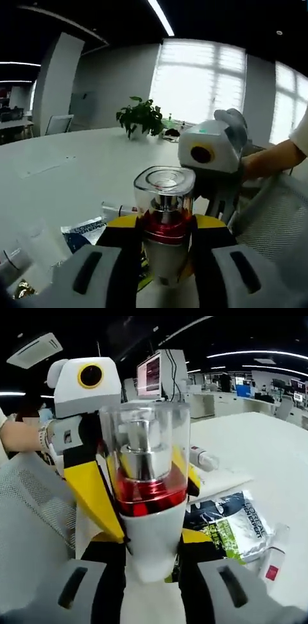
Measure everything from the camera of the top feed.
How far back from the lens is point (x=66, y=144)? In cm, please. About 65.8 centimeters.
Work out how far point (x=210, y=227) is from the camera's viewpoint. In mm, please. About 78 millimeters.
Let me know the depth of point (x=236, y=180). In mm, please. About 142 millimeters.
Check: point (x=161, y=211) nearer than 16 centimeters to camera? Yes.
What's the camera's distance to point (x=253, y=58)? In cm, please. About 156.2 centimeters.
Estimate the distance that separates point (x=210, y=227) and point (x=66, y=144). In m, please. About 0.801 meters.
